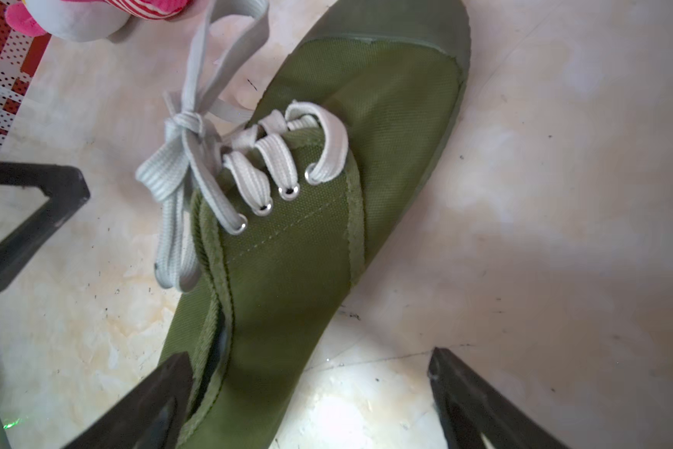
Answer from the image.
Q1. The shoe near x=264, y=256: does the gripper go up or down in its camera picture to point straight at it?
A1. Up

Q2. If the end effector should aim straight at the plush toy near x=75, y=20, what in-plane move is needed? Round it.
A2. 21 cm left, then 14 cm up

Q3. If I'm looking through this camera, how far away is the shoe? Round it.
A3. 10 cm

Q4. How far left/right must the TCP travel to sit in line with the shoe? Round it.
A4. 2 cm left

